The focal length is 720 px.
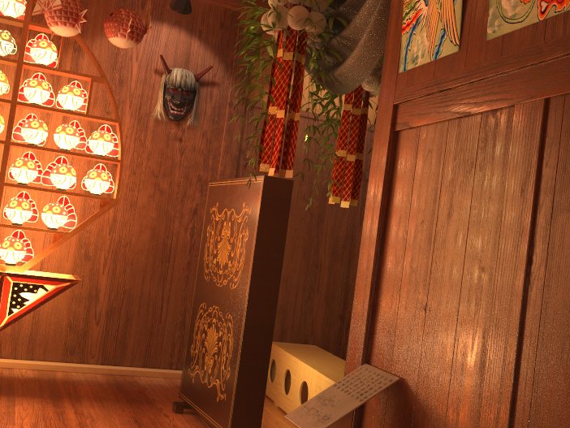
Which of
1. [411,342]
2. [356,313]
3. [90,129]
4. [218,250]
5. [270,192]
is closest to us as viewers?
[411,342]

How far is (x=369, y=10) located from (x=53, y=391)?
8.47 ft

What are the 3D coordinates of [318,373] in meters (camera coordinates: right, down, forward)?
(0.17, 0.81, 3.66)

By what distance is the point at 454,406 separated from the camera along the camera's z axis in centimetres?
207

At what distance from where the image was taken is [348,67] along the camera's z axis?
3199 mm

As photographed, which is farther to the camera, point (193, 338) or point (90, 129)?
point (90, 129)

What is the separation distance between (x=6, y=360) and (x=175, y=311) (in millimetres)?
1071

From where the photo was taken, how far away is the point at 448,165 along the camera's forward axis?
2270mm

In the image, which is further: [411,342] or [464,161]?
[411,342]

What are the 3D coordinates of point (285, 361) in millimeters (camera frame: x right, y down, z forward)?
(3, 868, 4221)

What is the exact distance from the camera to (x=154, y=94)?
15.6 ft

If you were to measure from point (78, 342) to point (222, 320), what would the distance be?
151cm

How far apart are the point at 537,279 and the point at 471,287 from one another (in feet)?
0.92

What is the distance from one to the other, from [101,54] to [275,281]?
7.24ft

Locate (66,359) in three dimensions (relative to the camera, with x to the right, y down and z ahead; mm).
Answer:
(-1377, 918, 4564)

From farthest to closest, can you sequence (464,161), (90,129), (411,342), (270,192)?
(90,129), (270,192), (411,342), (464,161)

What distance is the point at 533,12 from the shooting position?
1.93 metres

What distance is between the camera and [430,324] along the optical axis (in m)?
2.24

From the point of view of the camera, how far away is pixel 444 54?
233cm

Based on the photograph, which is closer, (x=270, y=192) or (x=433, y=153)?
(x=433, y=153)

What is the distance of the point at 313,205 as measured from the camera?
5.15 meters

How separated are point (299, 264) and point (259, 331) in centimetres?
186

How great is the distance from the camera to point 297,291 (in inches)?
201
